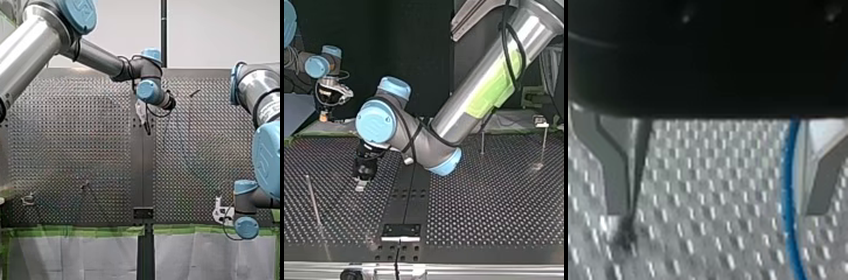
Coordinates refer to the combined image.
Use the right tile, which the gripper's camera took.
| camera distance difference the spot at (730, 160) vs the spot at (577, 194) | 3 inches |
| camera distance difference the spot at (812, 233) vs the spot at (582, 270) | 3 inches |
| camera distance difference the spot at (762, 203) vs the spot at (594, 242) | 3 inches |
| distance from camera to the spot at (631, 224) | 12 inches |
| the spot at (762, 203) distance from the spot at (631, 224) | 4 inches |
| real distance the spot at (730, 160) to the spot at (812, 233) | 3 inches |
